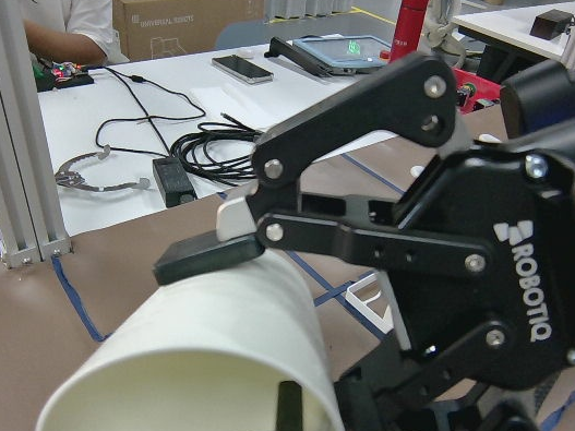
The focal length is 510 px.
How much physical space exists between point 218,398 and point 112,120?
92.9 cm

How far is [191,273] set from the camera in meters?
0.163

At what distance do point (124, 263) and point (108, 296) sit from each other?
0.052m

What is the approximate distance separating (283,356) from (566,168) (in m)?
0.090

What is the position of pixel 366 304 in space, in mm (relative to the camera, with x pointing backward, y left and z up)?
(-554, -87, -99)

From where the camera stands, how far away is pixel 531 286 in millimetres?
148

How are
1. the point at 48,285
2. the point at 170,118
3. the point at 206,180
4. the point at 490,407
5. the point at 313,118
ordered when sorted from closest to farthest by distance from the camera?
the point at 313,118 → the point at 490,407 → the point at 48,285 → the point at 206,180 → the point at 170,118

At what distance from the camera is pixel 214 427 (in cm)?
18.0

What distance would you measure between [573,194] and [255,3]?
3.244 metres

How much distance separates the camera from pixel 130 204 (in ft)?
2.611

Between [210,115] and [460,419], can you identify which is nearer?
[460,419]

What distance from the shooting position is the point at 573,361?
0.511 feet

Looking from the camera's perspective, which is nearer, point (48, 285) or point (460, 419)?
point (460, 419)

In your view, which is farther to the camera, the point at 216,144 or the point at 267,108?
the point at 267,108

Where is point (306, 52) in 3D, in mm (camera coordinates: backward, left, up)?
(-1370, -50, 436)

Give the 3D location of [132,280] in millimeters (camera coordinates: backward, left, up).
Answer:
(-557, 171, -72)

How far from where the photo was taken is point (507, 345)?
148 mm

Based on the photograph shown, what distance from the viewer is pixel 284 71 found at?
1.330m

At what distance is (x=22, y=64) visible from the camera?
445mm

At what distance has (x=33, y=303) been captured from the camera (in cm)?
51.6

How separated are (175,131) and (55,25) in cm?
63.9

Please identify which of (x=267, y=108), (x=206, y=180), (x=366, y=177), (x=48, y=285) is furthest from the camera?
(x=267, y=108)
